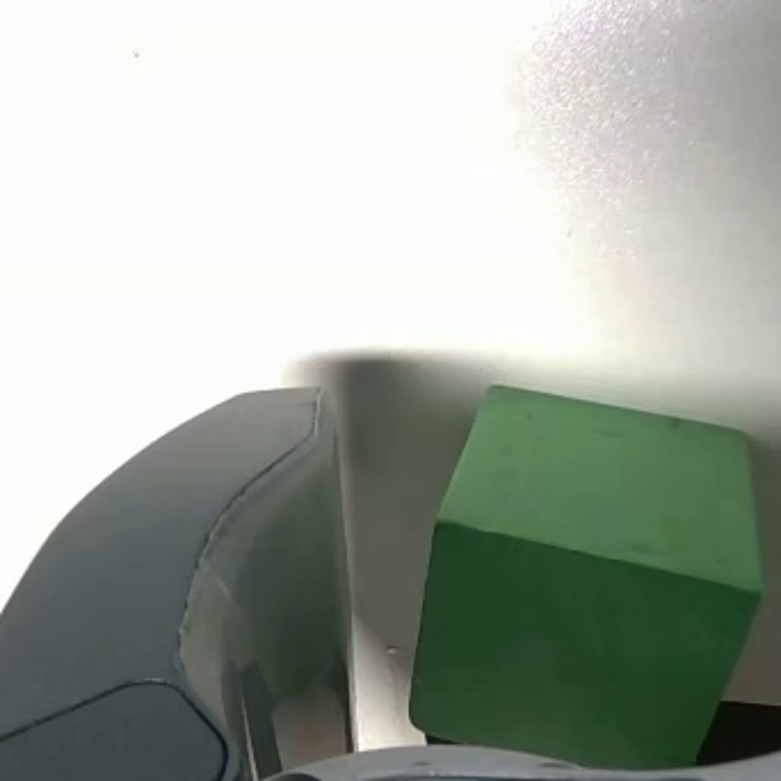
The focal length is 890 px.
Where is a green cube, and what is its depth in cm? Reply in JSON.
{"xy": [592, 592], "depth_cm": 11.3}
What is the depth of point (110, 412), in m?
0.175
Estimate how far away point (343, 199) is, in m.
0.137
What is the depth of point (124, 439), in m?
0.177
